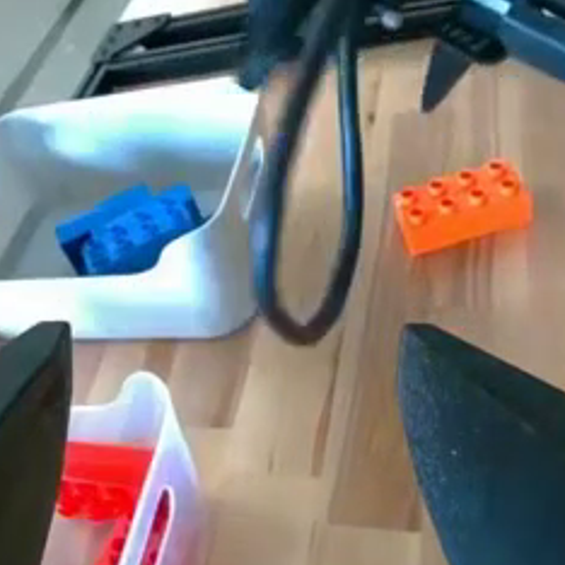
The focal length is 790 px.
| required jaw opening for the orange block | 1.3 inches. |
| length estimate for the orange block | 2.6 inches. |
